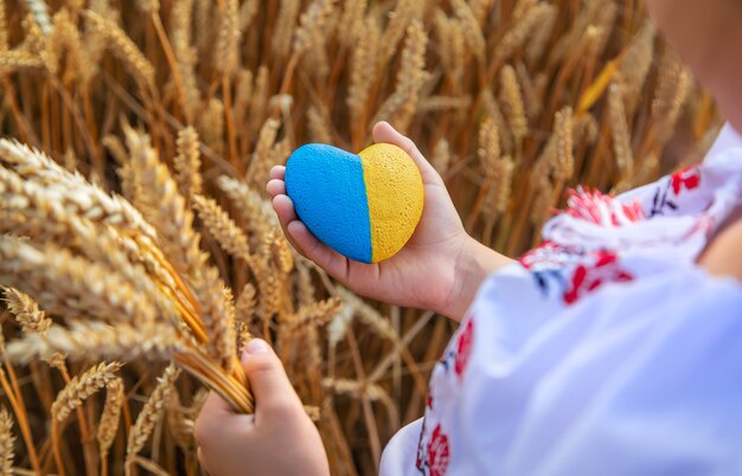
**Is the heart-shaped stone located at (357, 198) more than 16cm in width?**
no

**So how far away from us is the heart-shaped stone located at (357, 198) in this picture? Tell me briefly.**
The range from the camera to the heart-shaped stone located at (357, 198) is 64.5cm.

